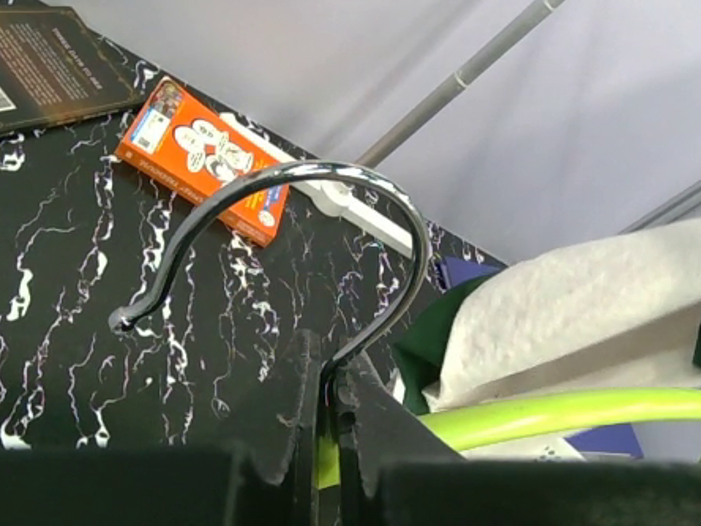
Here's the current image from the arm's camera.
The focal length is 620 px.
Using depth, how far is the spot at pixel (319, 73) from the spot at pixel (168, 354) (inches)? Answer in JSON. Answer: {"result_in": 17.5}
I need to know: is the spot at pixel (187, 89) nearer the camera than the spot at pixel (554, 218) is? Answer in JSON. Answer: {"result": true}
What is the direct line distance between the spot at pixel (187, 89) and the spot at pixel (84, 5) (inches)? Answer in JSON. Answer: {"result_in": 6.0}
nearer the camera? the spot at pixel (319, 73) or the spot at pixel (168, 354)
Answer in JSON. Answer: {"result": "spot at pixel (168, 354)"}
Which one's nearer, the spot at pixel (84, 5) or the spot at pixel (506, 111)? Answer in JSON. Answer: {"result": "spot at pixel (84, 5)"}
